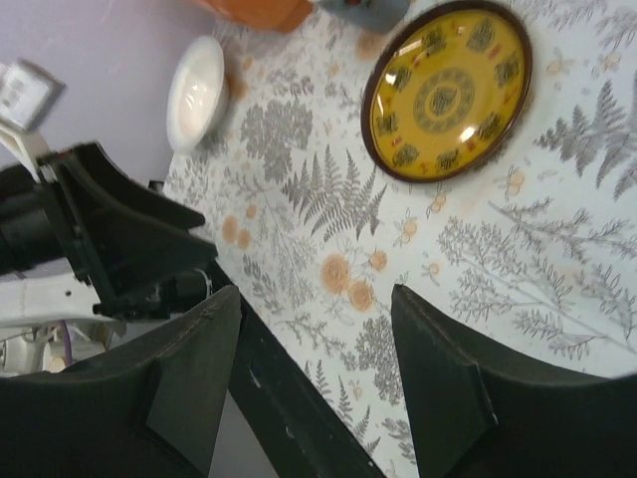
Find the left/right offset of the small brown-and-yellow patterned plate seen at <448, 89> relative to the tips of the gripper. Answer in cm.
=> right: 10.8
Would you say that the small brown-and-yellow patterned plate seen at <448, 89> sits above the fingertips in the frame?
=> yes
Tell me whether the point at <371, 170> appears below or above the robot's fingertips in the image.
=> above
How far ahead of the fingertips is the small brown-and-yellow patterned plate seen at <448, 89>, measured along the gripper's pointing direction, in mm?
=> 226
